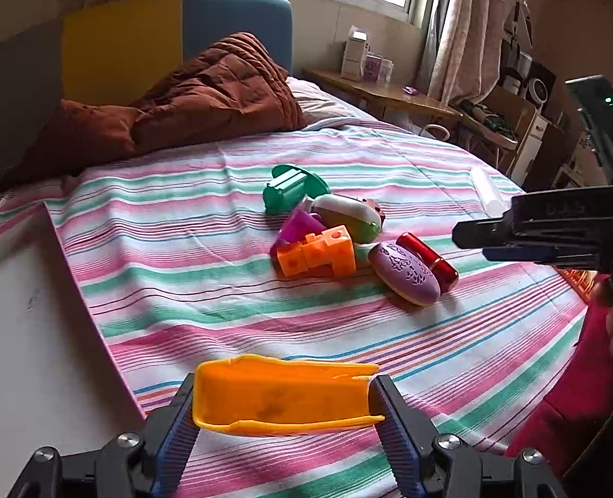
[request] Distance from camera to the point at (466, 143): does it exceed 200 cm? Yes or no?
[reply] No.
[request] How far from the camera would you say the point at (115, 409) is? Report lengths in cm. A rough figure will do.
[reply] The point at (115, 409) sits about 14 cm away.
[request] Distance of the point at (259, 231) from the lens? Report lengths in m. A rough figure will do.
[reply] Roughly 0.29 m from the viewpoint.
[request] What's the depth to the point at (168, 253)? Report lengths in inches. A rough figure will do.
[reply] Approximately 10 in.
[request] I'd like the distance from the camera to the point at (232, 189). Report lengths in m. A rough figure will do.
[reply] The camera is 0.35 m from the point at (232, 189).
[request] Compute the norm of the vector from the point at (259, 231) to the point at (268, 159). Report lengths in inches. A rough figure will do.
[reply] Estimated: 7 in.
